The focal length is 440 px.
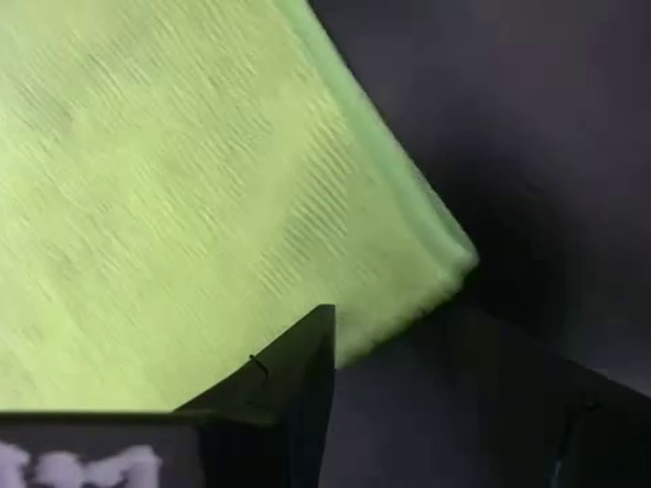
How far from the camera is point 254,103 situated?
115 millimetres

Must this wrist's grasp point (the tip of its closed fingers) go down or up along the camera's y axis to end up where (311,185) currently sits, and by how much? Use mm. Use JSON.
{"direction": "up", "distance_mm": 35}

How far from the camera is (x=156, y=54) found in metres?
0.119

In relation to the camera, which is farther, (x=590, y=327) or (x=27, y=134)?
(x=27, y=134)

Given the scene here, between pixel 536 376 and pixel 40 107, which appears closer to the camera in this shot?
pixel 536 376

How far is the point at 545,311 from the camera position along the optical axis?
0.357 feet

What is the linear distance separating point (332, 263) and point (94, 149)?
0.249ft

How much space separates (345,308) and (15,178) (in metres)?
0.106

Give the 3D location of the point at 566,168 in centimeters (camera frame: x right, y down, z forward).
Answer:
(5.9, -1.8, 10.4)

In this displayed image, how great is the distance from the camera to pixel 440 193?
0.112m

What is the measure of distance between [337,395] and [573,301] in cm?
6.8

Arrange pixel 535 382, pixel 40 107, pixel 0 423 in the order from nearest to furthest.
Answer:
pixel 0 423
pixel 535 382
pixel 40 107

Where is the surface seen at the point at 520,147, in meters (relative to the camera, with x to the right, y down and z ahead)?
(0.048, -0.024, 0.106)

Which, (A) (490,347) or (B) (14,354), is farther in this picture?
(B) (14,354)

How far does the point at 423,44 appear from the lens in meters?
0.108

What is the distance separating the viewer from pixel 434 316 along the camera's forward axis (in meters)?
0.116

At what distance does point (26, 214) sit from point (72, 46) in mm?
52

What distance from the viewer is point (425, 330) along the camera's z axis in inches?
4.61

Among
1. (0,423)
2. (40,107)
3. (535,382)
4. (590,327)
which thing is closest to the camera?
(0,423)

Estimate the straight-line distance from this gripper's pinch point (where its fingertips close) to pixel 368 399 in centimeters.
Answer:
2.9

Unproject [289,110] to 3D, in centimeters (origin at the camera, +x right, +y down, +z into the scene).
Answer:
(-0.9, -3.4, 11.3)

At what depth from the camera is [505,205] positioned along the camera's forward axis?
0.108 m

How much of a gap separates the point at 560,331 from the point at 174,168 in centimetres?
11.1

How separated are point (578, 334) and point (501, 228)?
0.110ft

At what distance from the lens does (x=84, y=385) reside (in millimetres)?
141

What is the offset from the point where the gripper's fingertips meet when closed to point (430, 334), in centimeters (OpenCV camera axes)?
(1.2, 0.5, 0.9)

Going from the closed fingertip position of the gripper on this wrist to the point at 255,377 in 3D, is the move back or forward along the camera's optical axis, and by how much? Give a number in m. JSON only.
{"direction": "back", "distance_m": 0.041}
